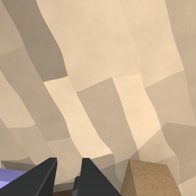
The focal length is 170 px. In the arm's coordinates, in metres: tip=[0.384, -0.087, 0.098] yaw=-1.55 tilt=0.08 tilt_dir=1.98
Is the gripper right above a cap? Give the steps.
Cap: at (76, 186)
Going straight down, the gripper lands at: (89, 87)
Gap right in the image ≈ -0.017 m
Gap up in the image ≈ -0.143 m
Image right, in the arm's axes = (cos(yaw), sin(yaw)) = (cos(-1.55), sin(-1.55)) = (0.021, -1.000)
Image up, in the arm's axes = (-sin(yaw), cos(yaw)) = (1.000, 0.021)
Move = gap right × image right + gap up × image up = -0.017 × (0.021, -1.000) + (-0.143) × (1.000, 0.021) = (-0.143, 0.014) m
Target = tip + move = (0.384, -0.087) + (-0.143, 0.014) = (0.241, -0.073) m
Distance to move = √((-0.143)² + 0.014²) = 0.144 m
Lined up (within 0.02 m)? 0.144 ≥ 0.02, so no
